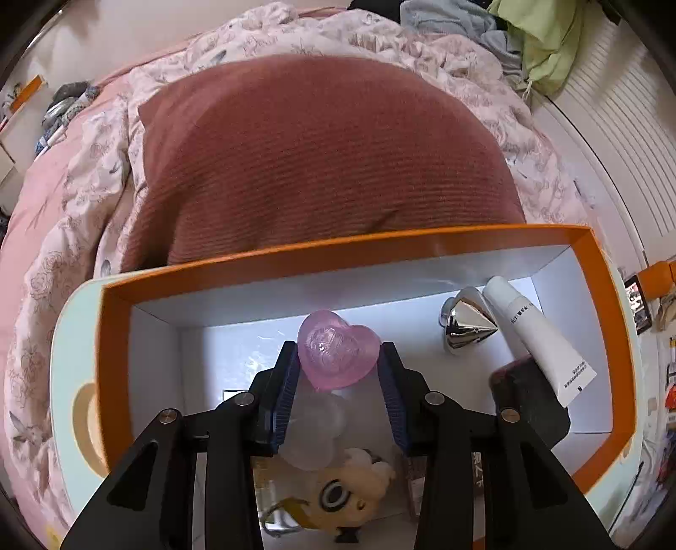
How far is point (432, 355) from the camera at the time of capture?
0.430ft

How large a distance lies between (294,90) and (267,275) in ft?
0.34

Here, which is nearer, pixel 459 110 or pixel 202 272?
pixel 202 272

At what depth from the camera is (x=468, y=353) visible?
0.432 ft

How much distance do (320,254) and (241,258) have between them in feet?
0.09

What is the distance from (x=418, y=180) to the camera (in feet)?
0.41

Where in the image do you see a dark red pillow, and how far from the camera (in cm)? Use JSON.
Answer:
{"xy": [320, 156], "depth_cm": 11.9}

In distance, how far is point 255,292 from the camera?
10.4 cm

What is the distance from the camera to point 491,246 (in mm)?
100

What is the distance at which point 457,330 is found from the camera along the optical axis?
0.11 metres

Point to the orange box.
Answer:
(113, 338)

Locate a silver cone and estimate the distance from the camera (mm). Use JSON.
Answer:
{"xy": [464, 323], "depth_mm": 112}

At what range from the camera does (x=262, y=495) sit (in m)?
0.10

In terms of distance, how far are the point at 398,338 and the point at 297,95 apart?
0.468ft

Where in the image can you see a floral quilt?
[76,220]

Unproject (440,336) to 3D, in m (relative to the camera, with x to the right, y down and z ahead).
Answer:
(0.058, 0.029, 0.135)

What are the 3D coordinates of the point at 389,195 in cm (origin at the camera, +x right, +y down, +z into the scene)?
(2.7, -4.6, 12.8)

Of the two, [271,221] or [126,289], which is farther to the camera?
[271,221]

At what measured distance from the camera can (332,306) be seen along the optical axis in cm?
13.2

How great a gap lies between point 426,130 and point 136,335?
0.593 ft

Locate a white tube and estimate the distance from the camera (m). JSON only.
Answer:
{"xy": [540, 334], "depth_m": 0.100}

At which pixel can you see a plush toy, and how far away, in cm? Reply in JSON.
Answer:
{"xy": [338, 490], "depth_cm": 7.9}
